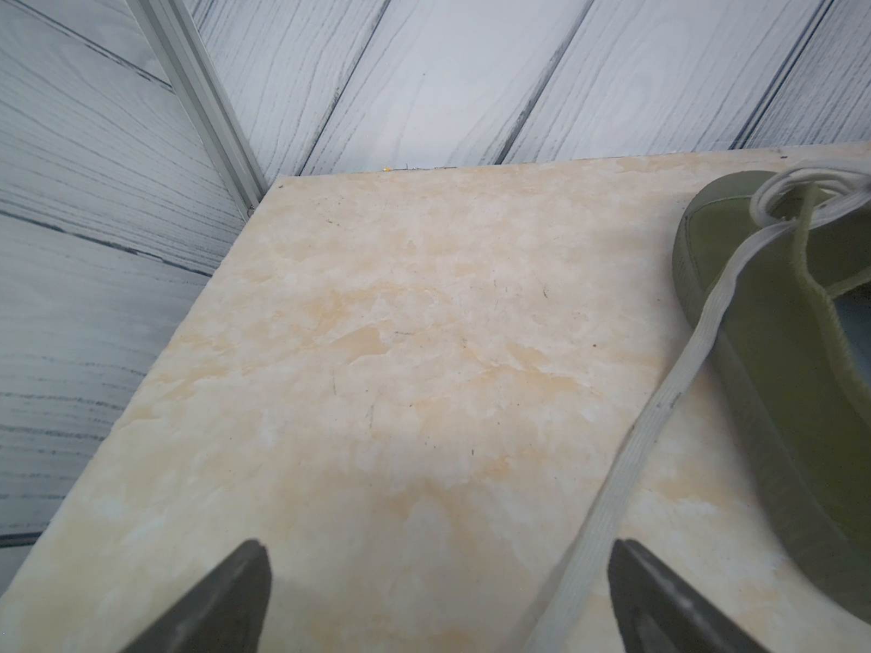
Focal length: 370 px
How far must the arm move sideways so the gripper is aligned with the shoe at <798, 406>? Measure in m. Digits only. Positive means right.
=> 0.156
How far does the hand need to go straight ahead to be even with the shoe at <798, 406>? Measure in m. Digits only.
=> 0.063
